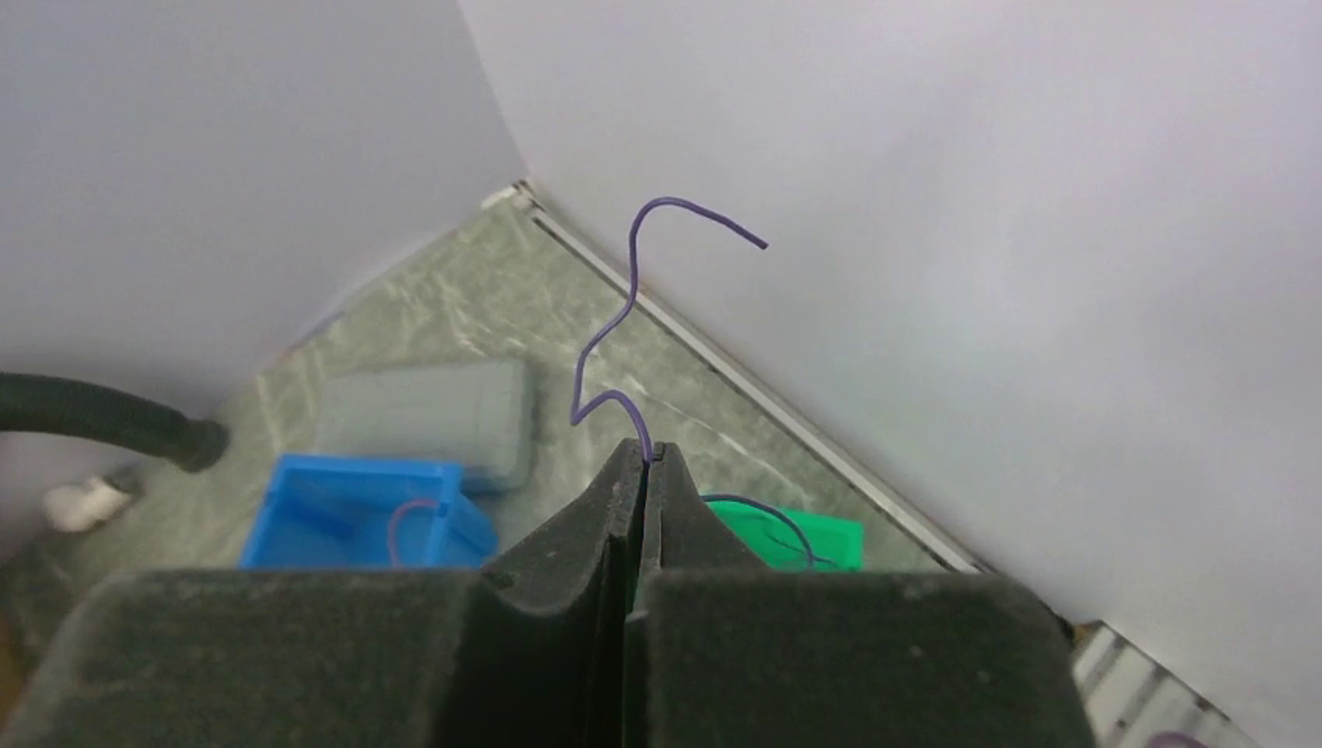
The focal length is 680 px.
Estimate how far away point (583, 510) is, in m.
0.100
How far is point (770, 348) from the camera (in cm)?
60.8
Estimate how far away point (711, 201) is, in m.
0.512
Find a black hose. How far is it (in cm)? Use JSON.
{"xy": [47, 404], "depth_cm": 52.8}
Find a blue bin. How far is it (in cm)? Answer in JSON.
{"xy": [337, 497], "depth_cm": 56.7}
